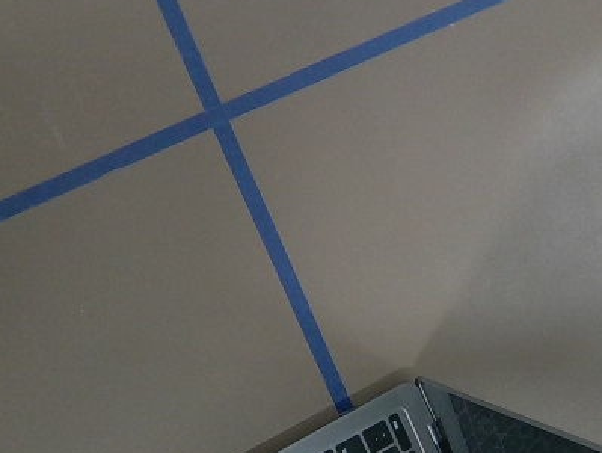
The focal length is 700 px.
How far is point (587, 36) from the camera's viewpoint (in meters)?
0.434

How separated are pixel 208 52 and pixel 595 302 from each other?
293 mm

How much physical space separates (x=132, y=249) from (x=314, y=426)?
155mm

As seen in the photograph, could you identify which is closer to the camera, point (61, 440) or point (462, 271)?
point (61, 440)

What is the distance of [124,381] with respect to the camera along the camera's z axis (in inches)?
15.64

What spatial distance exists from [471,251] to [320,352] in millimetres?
113

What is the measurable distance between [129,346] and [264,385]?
83 millimetres

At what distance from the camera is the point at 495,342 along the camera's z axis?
1.467 ft

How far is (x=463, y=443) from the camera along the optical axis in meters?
0.418

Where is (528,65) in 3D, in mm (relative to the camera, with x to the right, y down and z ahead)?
(138, -97, 428)

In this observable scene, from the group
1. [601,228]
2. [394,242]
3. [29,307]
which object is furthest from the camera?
[601,228]

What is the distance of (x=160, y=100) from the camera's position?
38.2cm

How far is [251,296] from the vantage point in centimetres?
40.7

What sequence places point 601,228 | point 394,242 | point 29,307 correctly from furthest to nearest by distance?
point 601,228
point 394,242
point 29,307

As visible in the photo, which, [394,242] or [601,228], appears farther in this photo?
[601,228]

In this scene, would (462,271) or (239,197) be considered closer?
(239,197)

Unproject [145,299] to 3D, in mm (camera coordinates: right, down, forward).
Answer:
(-88, 41, 394)

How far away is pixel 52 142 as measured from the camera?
1.223ft

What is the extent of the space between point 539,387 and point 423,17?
24.8cm

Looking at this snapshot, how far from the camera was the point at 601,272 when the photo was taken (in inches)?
18.04

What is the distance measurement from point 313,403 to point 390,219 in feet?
0.399

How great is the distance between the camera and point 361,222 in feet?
1.366

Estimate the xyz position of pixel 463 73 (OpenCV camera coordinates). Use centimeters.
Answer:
(9.6, -9.0, 41.9)
